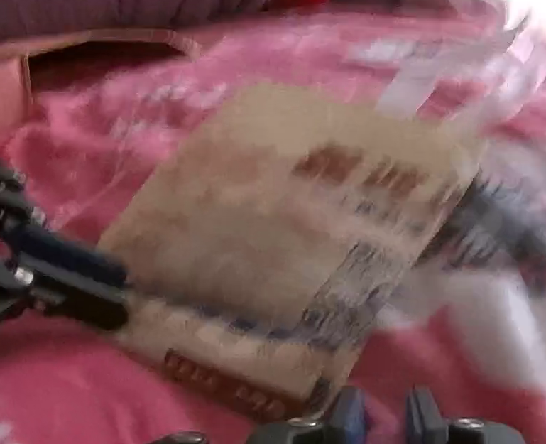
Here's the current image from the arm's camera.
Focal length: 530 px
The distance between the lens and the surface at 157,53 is 22.7 inches.
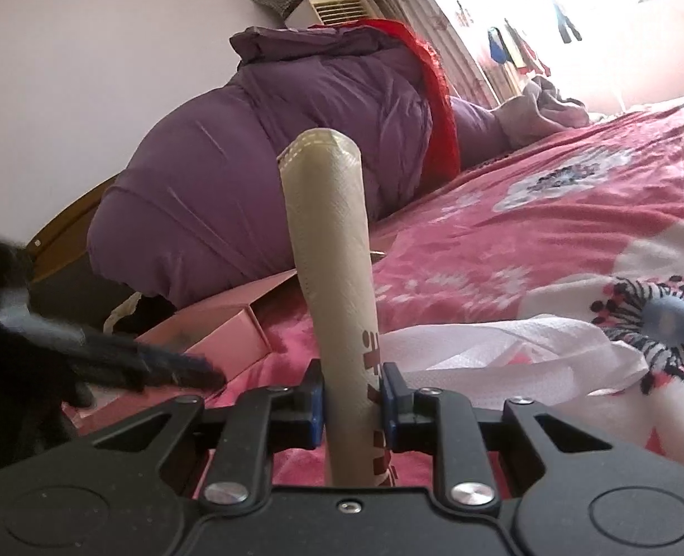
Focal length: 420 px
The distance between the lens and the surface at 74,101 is 63.6 inches.
